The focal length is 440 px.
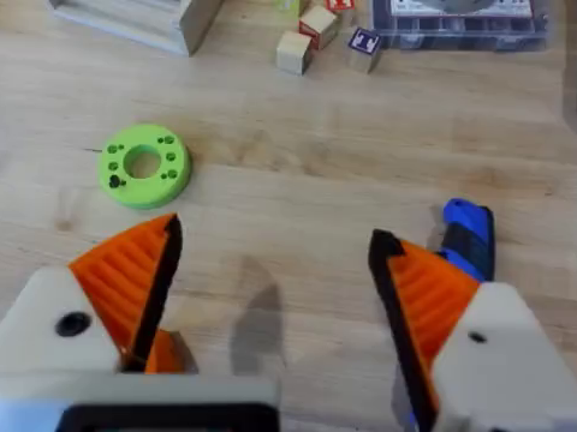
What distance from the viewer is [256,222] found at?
1.410 feet

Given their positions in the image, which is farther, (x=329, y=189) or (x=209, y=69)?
(x=209, y=69)

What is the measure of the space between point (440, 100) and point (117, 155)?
1.121 ft

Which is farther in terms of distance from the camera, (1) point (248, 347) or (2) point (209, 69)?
(2) point (209, 69)

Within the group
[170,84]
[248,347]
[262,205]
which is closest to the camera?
[248,347]

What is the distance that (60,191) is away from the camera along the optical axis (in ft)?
1.437

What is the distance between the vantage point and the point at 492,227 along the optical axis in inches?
15.66

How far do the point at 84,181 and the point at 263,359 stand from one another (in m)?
0.253

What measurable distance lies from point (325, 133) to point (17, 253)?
0.329 m

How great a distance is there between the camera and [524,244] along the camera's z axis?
0.426 metres

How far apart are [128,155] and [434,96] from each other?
12.88 inches

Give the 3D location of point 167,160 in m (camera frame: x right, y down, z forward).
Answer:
(-0.119, -0.055, 0.428)

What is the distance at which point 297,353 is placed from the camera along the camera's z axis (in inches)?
15.42

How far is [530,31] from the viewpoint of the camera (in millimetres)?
467

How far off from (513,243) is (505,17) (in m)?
0.240

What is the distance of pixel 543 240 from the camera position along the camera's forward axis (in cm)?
42.7

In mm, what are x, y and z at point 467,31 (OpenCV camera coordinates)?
(187, -195, 468)

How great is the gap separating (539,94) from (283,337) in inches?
14.69

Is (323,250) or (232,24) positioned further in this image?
(232,24)

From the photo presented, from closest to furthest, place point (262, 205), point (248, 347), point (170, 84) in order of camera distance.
1. point (248, 347)
2. point (262, 205)
3. point (170, 84)

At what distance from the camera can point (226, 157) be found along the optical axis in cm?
45.2

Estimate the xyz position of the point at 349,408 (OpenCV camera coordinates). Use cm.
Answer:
(5.1, 16.4, 37.8)

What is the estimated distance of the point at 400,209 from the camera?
436mm
